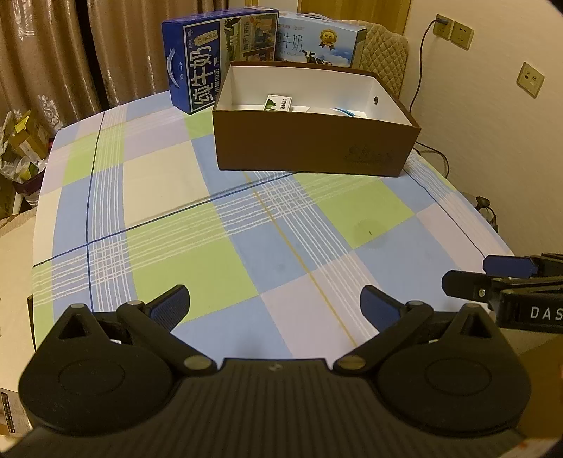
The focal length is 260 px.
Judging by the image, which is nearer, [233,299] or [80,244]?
[233,299]

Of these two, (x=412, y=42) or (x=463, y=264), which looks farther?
(x=412, y=42)

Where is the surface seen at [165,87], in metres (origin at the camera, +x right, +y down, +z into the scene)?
(-0.677, -0.838, 1.365)

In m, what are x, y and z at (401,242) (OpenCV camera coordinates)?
(0.194, 0.029, 0.370)

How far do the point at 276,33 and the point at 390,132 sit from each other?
434 millimetres

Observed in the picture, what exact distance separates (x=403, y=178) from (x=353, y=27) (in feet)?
1.40

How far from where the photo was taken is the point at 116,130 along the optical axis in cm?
51.7

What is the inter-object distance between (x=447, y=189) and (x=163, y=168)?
560mm

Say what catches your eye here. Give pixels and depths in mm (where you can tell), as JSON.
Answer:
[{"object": "small green carton", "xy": [280, 103], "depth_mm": 539}, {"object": "brown box", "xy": [310, 148], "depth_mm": 410}, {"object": "blue-edged packet", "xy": [347, 112]}]

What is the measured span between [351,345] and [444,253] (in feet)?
0.74

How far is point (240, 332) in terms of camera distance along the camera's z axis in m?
0.28

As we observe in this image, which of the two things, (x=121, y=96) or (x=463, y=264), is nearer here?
(x=463, y=264)

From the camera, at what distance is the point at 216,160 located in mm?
460

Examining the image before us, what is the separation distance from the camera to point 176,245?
13.80 inches

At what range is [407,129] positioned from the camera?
14.73 inches

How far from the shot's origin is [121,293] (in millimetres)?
297

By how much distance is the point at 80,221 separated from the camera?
35.8 cm

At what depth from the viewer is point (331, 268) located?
34.0 cm
